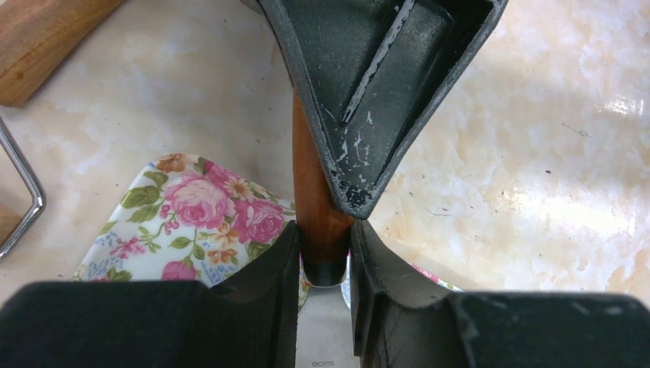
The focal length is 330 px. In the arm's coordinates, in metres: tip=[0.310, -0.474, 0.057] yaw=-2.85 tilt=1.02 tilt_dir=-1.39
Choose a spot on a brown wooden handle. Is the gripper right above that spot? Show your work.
Brown wooden handle: pixel (323, 222)
Going straight down, the gripper lands at: (330, 227)
Error right in the picture ≈ -0.006 m
Error up in the picture ≈ 0.001 m
Picture right, in the arm's axes = (cos(yaw), sin(yaw)) = (cos(-2.85), sin(-2.85)) = (-0.958, -0.287)
Picture up, in the arm's axes = (-sin(yaw), cos(yaw)) = (0.287, -0.958)
Move = error right * picture right + error up * picture up = -0.006 * (-0.958, -0.287) + 0.001 * (0.287, -0.958) = (0.006, 0.001) m
New position = tip + move = (0.310, -0.474) + (0.006, 0.001) = (0.316, -0.473) m
Distance to move = sqrt(0.006^2 + 0.001^2) = 0.006 m
Lined up (within 0.02 m)? 0.006 < 0.02, so yes
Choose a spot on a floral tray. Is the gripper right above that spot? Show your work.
Floral tray: pixel (197, 220)
Going straight down, the gripper lands at: (330, 227)
Error right in the picture ≈ -0.064 m
Error up in the picture ≈ 0.003 m
Picture right, in the arm's axes = (cos(yaw), sin(yaw)) = (cos(-2.85), sin(-2.85)) = (-0.958, -0.287)
Picture up, in the arm's axes = (-sin(yaw), cos(yaw)) = (0.287, -0.958)
Move = error right * picture right + error up * picture up = -0.064 * (-0.958, -0.287) + 0.003 * (0.287, -0.958) = (0.062, 0.015) m
New position = tip + move = (0.310, -0.474) + (0.062, 0.015) = (0.372, -0.459) m
Distance to move = sqrt(0.062^2 + 0.015^2) = 0.064 m
Lined up (within 0.02 m)? 0.064 >= 0.02, so no
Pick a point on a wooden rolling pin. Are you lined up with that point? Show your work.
Wooden rolling pin: pixel (44, 24)
Going straight down, the gripper lands at: (330, 227)
Error right in the picture ≈ -0.126 m
Error up in the picture ≈ 0.087 m
Picture right, in the arm's axes = (cos(yaw), sin(yaw)) = (cos(-2.85), sin(-2.85)) = (-0.958, -0.287)
Picture up, in the arm's axes = (-sin(yaw), cos(yaw)) = (0.287, -0.958)
Move = error right * picture right + error up * picture up = -0.126 * (-0.958, -0.287) + 0.087 * (0.287, -0.958) = (0.146, -0.047) m
New position = tip + move = (0.310, -0.474) + (0.146, -0.047) = (0.456, -0.521) m
Distance to move = sqrt(0.146^2 + (-0.047)^2) = 0.153 m
Lined up (within 0.02 m)? 0.153 >= 0.02, so no
